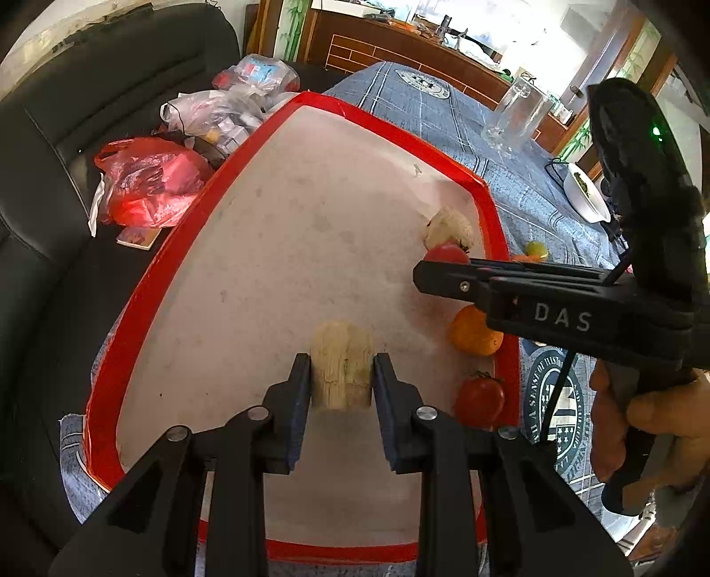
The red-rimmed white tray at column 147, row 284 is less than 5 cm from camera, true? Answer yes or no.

No.

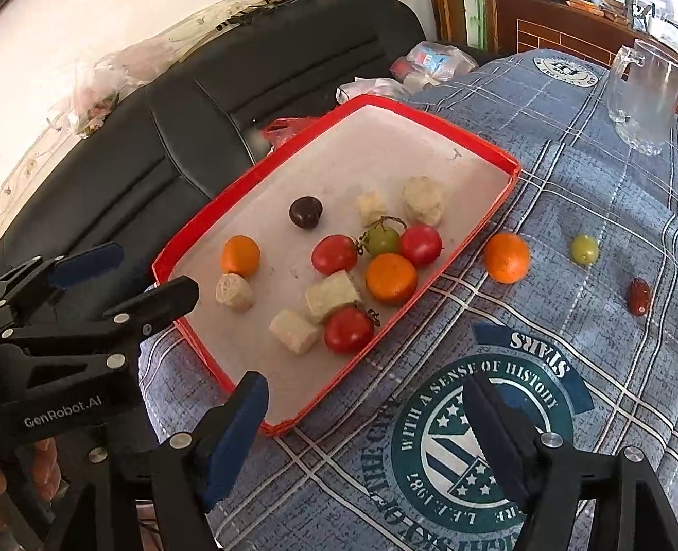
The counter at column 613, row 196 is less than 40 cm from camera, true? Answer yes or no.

Yes.

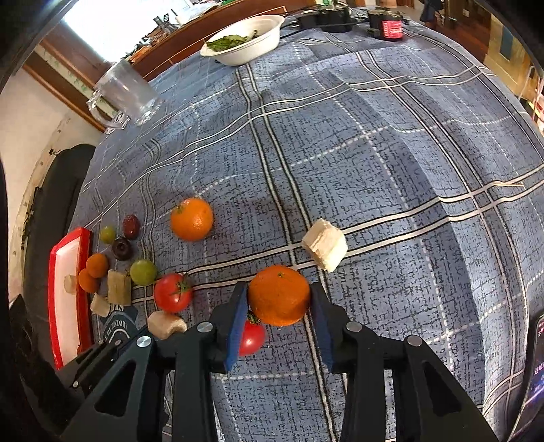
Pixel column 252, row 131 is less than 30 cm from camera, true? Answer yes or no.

Yes.

